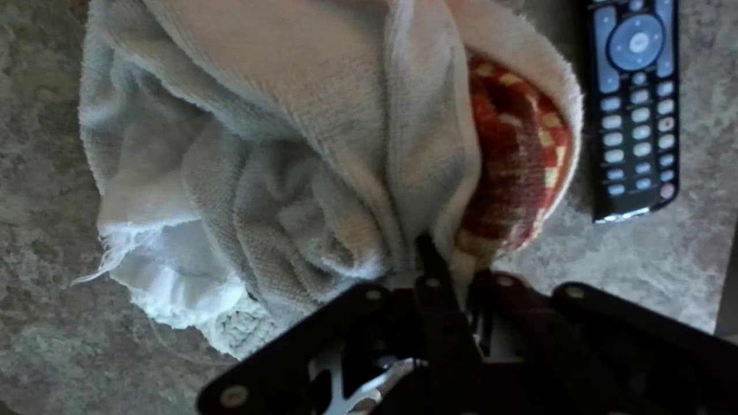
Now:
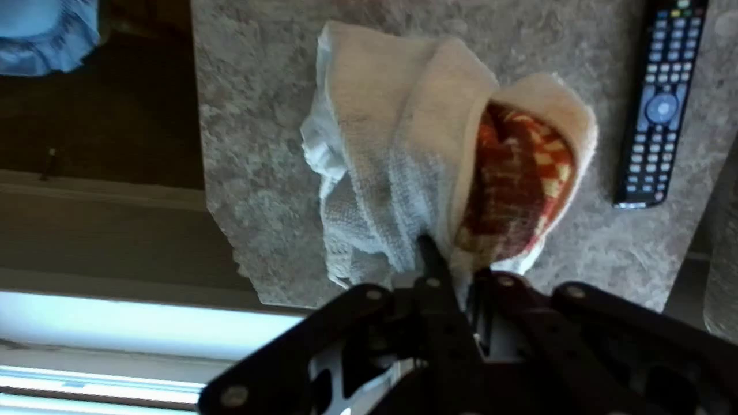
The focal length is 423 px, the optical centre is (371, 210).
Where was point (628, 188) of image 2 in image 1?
[612, 191]
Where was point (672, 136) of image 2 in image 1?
[666, 87]
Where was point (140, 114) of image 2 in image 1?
hidden
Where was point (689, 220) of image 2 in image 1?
[722, 210]
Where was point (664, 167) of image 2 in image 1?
[665, 143]
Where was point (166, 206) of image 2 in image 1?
hidden
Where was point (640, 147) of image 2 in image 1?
[614, 120]
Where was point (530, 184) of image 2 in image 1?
moved
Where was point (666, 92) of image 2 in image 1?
[638, 12]
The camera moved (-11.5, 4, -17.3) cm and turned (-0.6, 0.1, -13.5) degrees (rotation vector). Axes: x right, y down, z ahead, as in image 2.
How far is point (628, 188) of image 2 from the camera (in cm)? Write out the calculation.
In image 1: (612, 191)
Lens distortion: small
With the camera's turn undone = (612, 191) rotated by (0.6, -0.1, 13.5) degrees = (609, 243)
Shift in y = 243 − 188 = 55 px
Pixels from centre = 243 − 210 = 33 px
Depth = (focal length × move down − pixels from centre × move ahead) ÷ shift = (423 × 4 − 33 × (-17.3)) ÷ 55 = (1692 − (-570.9)) ÷ 55 = 2262.9 ÷ 55 = 41.1 cm
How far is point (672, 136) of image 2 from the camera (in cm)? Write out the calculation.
In image 1: (666, 87)
Lens distortion: small
With the camera's turn undone = (666, 87) rotated by (0.6, -0.1, 13.5) degrees = (687, 155)
Shift in y = 155 − 136 = 19 px
Pixels from centre = 155 − 210 = -55 px
Depth = (focal length × move down − pixels from centre × move ahead) ÷ shift = (423 × 4 − (-55) × (-17.3)) ÷ 19 = (1692 − 951.5) ÷ 19 = 740.5 ÷ 19 = 39.0 cm
